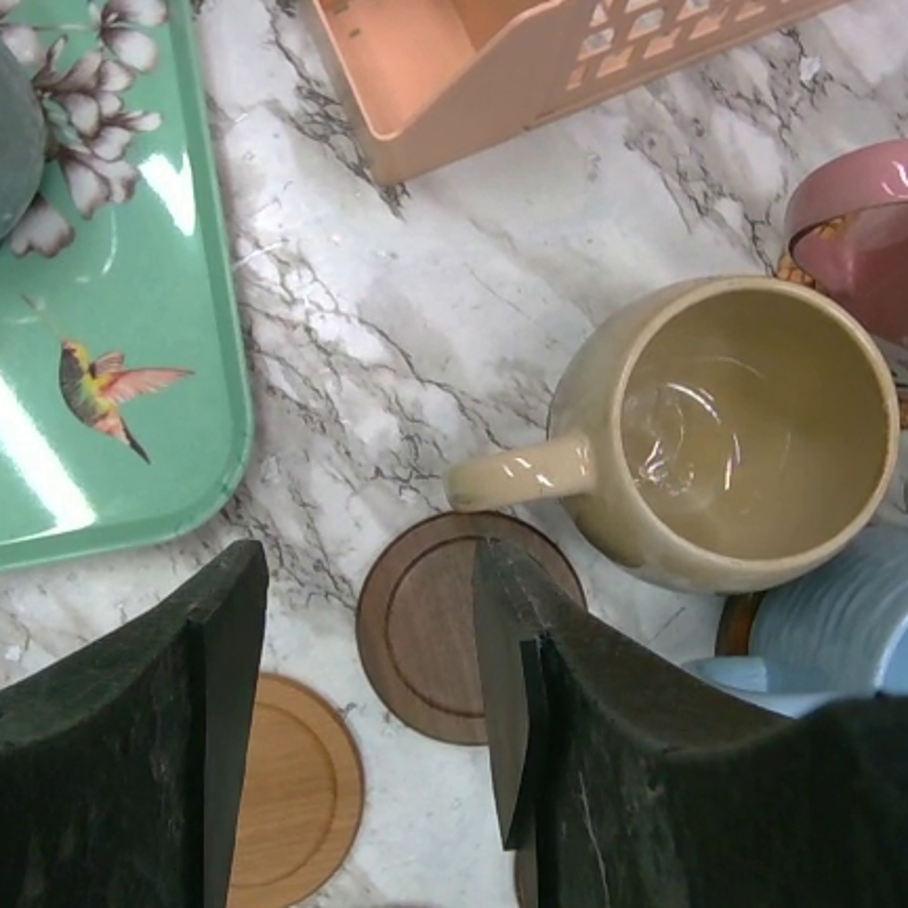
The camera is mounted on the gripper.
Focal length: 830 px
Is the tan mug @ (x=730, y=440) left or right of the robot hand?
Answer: right
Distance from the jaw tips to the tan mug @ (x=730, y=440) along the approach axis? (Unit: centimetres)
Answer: 11.8
